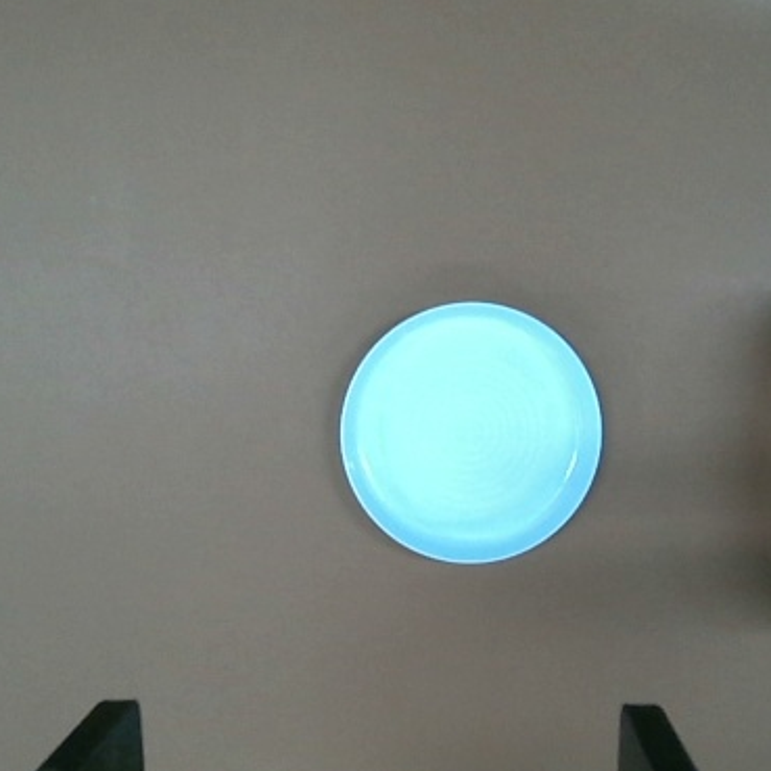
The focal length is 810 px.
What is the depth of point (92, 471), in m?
0.59
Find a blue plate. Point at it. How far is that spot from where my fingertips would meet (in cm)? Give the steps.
Where the fingertips would meet: pixel (380, 749), depth ≈ 16.4 cm
Blue plate: pixel (471, 429), depth ≈ 58.9 cm
Forward = object depth - fingertip depth = 58.9 - 16.4 = 42.5 cm
Right of the fingertips ≈ 4.0 cm
Down from the fingertips ≈ -7.3 cm
Straight-line distance = √(forward² + right² + down²) = √(42.5² + 4.0² + (-7.3)²) = 43.3 cm
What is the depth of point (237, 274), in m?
0.58
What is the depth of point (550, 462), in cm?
59.2
